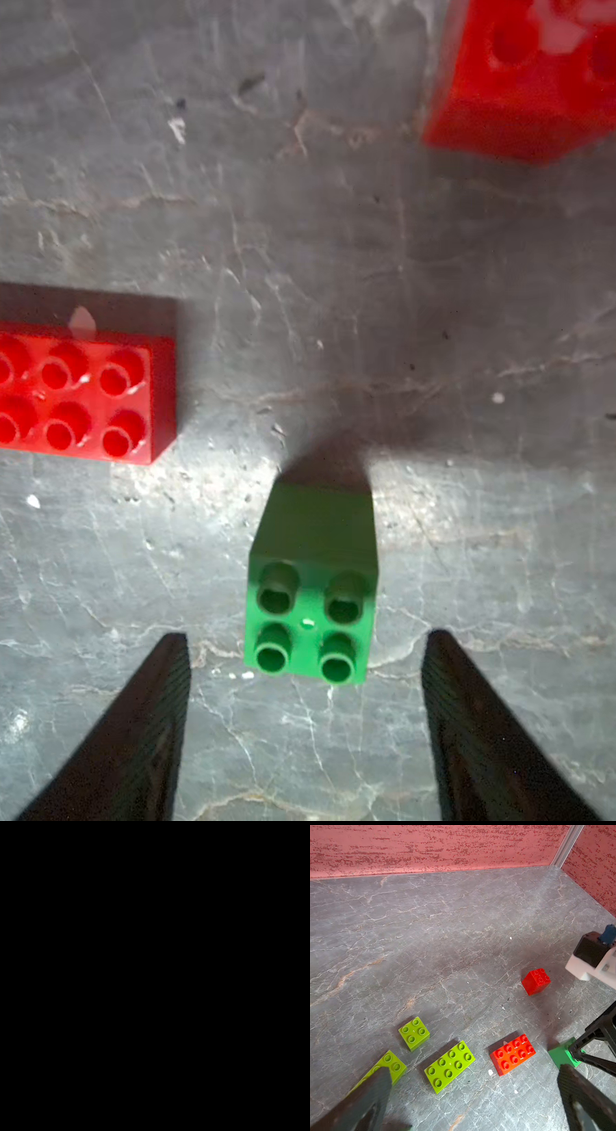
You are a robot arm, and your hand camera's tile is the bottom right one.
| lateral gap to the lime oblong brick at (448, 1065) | 0.035 m left. |
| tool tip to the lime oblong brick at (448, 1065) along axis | 0.093 m. |
